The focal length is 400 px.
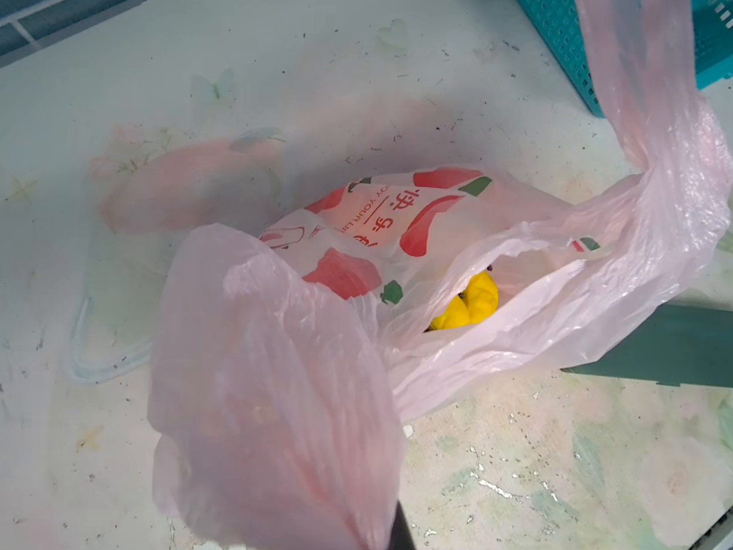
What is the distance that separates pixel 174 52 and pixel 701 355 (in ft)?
1.920

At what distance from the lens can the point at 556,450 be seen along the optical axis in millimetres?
359

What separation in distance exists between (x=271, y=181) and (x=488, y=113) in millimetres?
236

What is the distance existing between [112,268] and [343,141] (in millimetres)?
242

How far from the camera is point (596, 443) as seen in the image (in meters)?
0.363

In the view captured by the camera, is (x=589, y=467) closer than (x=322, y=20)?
Yes

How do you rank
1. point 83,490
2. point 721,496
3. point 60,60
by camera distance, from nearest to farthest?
1. point 83,490
2. point 721,496
3. point 60,60

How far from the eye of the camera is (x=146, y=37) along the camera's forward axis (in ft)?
1.344

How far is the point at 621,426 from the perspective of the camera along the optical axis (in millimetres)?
368

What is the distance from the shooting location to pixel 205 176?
38.6 centimetres

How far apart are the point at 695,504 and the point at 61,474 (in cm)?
56.6

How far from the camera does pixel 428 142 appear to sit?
40.8 centimetres

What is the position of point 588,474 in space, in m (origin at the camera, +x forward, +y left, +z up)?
(0.357, -0.206, -0.173)

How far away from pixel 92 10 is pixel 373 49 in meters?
0.296

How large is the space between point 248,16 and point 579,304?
42.8 cm

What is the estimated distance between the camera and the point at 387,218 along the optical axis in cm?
23.0

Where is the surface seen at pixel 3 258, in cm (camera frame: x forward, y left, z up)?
(36.0, 32.2, 1.4)

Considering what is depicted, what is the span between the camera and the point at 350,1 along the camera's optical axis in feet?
1.426

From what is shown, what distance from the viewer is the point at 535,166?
412mm

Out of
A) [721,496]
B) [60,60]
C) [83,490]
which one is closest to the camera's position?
[83,490]

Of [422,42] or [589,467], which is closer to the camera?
[589,467]

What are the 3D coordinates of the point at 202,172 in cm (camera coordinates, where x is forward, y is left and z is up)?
(38.7, 15.7, 9.1)

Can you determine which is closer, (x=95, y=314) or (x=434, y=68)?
(x=95, y=314)
